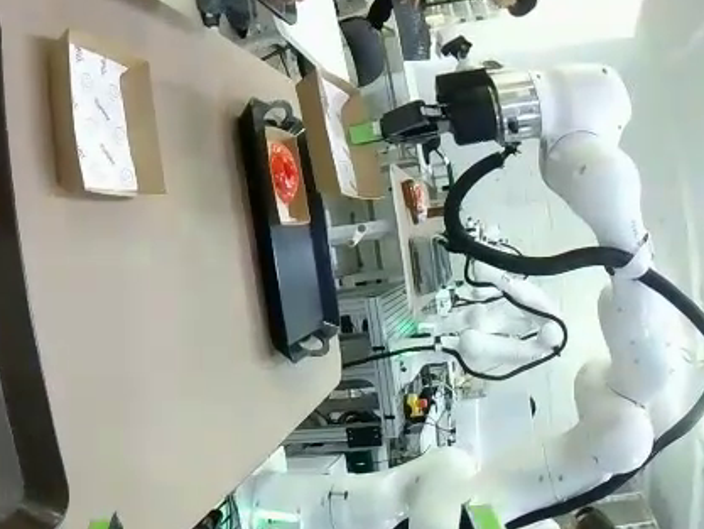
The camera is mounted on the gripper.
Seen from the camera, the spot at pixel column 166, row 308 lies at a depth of 59.6 centimeters.
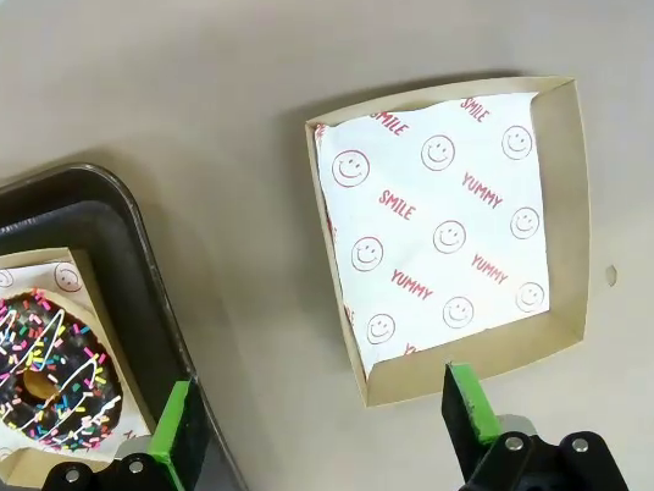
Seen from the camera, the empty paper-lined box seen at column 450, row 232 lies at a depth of 22.2 centimeters.
